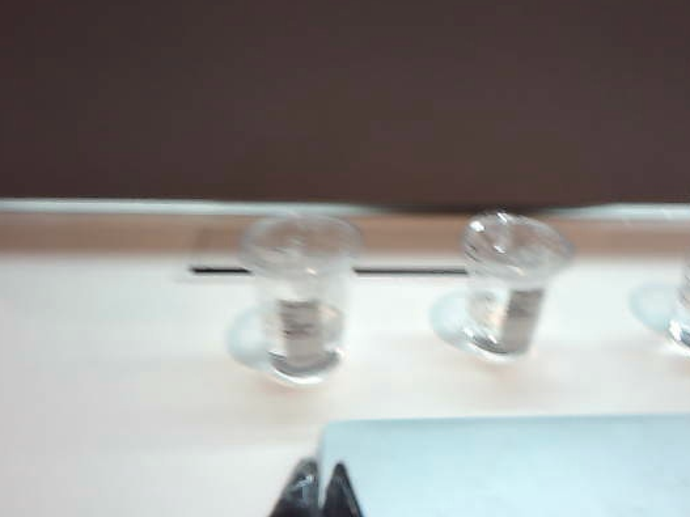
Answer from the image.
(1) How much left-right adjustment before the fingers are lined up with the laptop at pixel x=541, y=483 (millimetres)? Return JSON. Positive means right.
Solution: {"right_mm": 112}
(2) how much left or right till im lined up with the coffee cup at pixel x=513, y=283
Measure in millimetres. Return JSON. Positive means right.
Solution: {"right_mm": 110}
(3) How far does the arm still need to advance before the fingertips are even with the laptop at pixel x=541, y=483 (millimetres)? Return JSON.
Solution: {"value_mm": 205}
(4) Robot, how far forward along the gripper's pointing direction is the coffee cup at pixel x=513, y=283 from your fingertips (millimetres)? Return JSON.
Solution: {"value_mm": 333}
